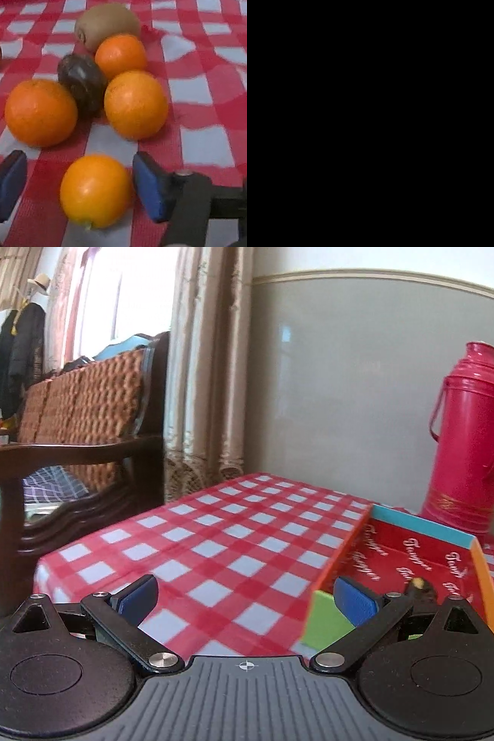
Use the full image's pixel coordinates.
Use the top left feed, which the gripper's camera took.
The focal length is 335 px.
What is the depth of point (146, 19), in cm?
36.0
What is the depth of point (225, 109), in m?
0.212
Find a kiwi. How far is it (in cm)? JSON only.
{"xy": [106, 25], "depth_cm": 27.3}
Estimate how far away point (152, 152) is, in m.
0.183
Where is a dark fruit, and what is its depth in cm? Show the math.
Pixel: (82, 82)
Edges: (67, 54), (100, 111)
Size in the image = √((100 − 67)² + (111 − 54)²) = 66 px
Actual size ≈ 4.1 cm
Distance = focal length × actual size ÷ size in the image = 335 × 4.1 ÷ 66 = 20.8 cm
